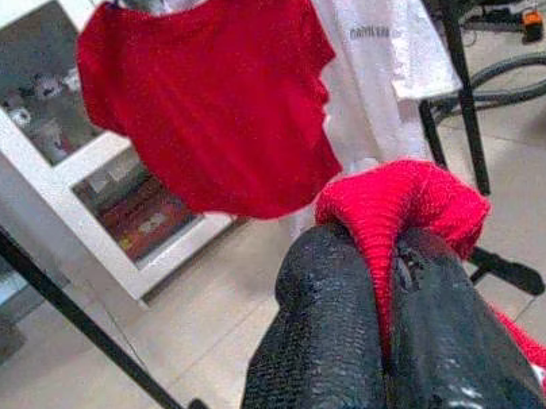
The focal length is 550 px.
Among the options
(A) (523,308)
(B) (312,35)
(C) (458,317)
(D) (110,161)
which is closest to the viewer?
(C) (458,317)

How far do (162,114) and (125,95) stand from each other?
0.191ft

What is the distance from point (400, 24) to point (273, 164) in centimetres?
27.3

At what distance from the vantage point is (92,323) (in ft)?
2.522

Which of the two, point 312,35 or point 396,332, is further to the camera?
point 312,35

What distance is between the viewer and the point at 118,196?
137.7cm

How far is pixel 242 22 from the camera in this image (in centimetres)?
72.2

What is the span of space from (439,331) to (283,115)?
739mm

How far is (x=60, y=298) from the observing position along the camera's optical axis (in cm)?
73.0

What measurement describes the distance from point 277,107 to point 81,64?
0.910ft

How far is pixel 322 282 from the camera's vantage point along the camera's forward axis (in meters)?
0.072

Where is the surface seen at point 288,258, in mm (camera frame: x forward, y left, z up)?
(83, -2, -8)

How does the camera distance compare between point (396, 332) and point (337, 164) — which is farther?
point (337, 164)

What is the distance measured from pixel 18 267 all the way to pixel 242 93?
0.363m

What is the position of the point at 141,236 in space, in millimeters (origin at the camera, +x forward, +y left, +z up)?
(1428, 330, -82)

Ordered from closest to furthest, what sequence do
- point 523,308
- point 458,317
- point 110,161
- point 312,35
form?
point 458,317 < point 312,35 < point 523,308 < point 110,161

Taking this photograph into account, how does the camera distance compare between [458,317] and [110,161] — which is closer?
[458,317]

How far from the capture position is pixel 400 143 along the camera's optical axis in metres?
0.861

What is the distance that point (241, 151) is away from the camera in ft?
2.733

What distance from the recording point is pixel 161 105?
0.809 m

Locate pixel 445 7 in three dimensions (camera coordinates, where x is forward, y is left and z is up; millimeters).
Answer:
(998, -322, 370)

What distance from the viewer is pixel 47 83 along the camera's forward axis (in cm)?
125.3

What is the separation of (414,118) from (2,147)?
84.1 cm
